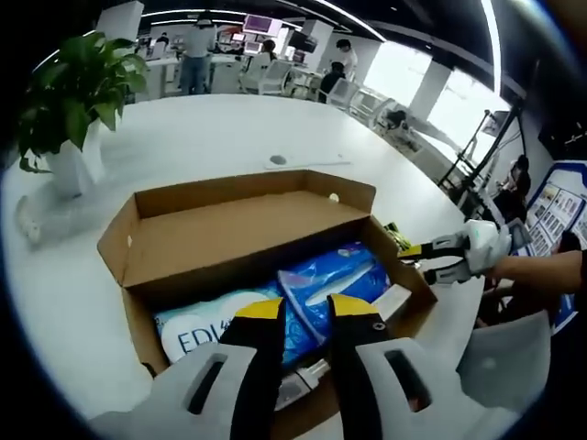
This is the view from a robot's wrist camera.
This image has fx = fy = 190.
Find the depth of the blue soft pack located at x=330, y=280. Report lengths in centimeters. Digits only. 20.1
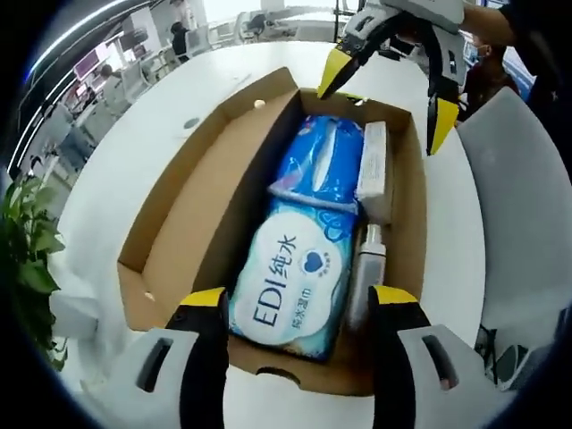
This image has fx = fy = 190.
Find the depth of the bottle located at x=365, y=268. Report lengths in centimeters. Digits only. 16.6
